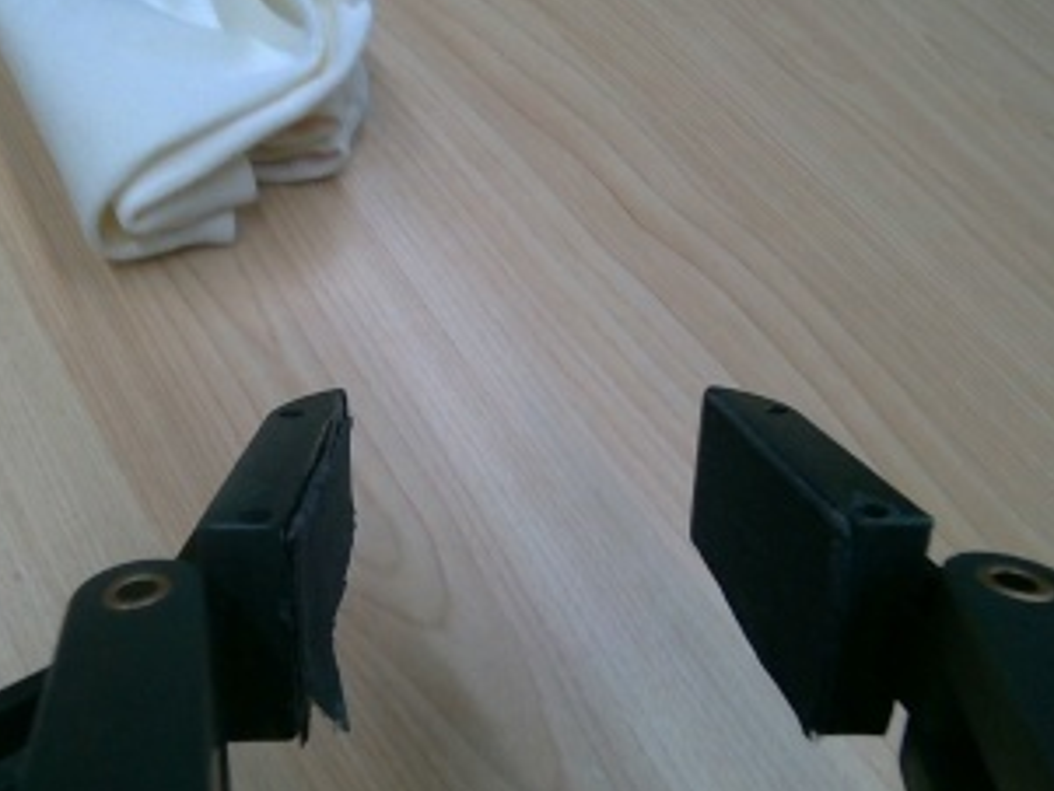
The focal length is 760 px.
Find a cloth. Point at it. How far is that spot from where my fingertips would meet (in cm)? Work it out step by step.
Where the fingertips would meet: at (521, 436), depth ≈ 11.2 cm
Cloth: at (176, 68), depth ≈ 15.7 cm
Ahead = object depth − fingertip depth = 15.7 − 11.2 = 4.5 cm
Right of the fingertips ≈ -6.8 cm
Down from the fingertips ≈ -7.3 cm
Distance = √(ahead² + right² + down²) = √(4.5² + (-6.8)² + (-7.3)²) = 10.9 cm
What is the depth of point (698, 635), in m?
0.155
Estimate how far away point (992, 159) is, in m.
0.267
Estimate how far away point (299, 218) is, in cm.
18.4
